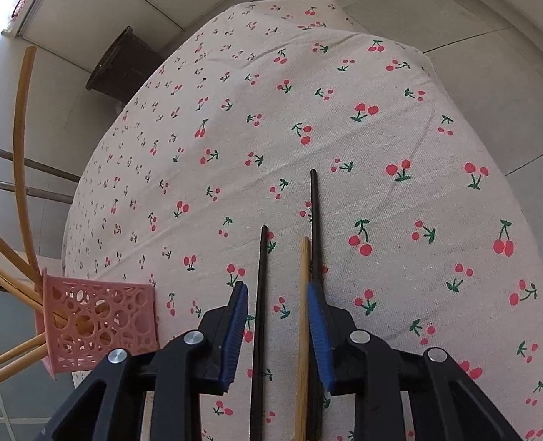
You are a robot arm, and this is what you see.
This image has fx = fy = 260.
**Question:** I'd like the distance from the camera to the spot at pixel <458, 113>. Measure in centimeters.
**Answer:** Approx. 11.0 centimeters.

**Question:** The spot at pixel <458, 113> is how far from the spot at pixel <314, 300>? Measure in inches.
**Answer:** Approx. 5.2 inches.

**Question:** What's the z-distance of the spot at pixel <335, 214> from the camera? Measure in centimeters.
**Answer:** Approx. 13.3 centimeters.

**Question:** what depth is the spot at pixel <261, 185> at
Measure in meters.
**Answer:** Approx. 0.162 meters.

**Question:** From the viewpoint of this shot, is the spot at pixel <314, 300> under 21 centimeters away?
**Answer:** Yes.

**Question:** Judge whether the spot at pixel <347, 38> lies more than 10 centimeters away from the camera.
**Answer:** Yes.

